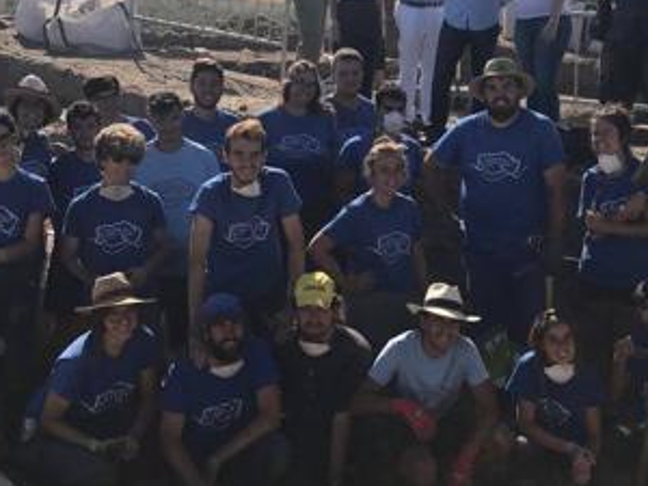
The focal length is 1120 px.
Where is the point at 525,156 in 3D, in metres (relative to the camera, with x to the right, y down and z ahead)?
(1.13, -0.48, 6.22)

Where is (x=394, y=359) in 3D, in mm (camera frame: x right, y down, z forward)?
(361, 597, 5785)

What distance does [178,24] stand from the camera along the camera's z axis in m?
14.0

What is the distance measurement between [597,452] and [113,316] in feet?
8.43

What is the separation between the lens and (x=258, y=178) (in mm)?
5861

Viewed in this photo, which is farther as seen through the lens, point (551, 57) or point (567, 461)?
point (551, 57)

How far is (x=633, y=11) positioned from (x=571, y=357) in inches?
92.0

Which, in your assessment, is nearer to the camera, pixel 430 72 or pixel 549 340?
pixel 549 340

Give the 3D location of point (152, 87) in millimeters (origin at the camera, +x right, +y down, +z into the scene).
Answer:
(-1641, -1490, 10756)

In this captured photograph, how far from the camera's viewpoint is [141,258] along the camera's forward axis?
5910 mm

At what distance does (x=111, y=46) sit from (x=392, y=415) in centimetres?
847

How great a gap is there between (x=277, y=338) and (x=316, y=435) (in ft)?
1.76

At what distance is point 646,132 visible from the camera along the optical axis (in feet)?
36.9

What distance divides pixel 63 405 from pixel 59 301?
1.05 m

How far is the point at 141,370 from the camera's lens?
5.52m

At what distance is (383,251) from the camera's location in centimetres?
612

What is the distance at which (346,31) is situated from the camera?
876cm

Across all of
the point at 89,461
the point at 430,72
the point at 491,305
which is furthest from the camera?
the point at 430,72

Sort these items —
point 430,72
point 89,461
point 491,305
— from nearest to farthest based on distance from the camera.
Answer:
1. point 89,461
2. point 491,305
3. point 430,72

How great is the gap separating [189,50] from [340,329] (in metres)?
8.99

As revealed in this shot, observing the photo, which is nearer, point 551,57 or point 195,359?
point 195,359

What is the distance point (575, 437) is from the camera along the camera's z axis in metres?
5.91

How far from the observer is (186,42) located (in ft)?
49.9
